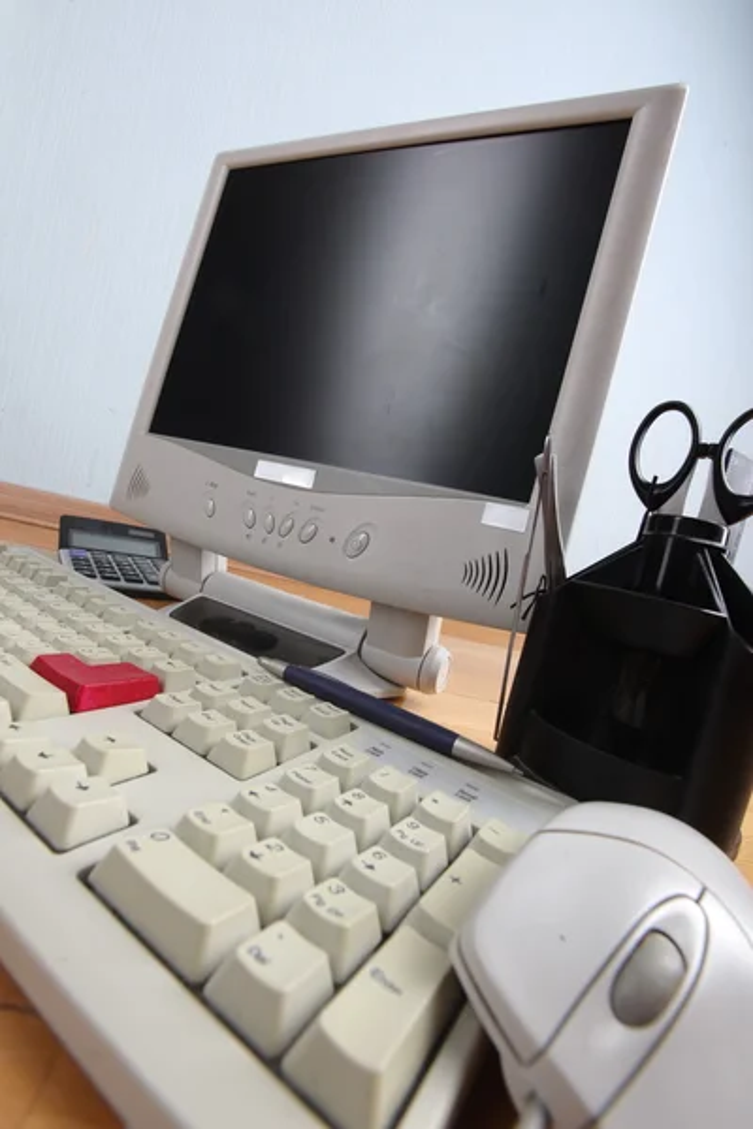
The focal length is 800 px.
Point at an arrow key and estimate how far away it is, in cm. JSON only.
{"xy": [78, 811], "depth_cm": 18.1}
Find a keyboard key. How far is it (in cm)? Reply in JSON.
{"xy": [176, 902], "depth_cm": 15.9}
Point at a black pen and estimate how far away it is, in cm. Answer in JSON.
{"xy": [386, 715], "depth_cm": 28.2}
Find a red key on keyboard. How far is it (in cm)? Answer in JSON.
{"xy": [96, 682], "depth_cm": 24.9}
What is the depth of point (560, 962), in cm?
14.6
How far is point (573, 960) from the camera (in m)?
0.15
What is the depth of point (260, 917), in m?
0.17
